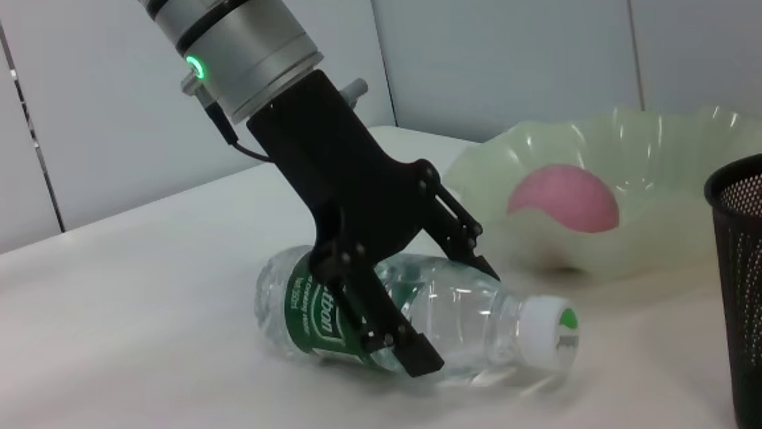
**Question:** how wide would u say the bottle cap at [548, 326] is
(in cm) Just the number.
**Answer:** 2.8

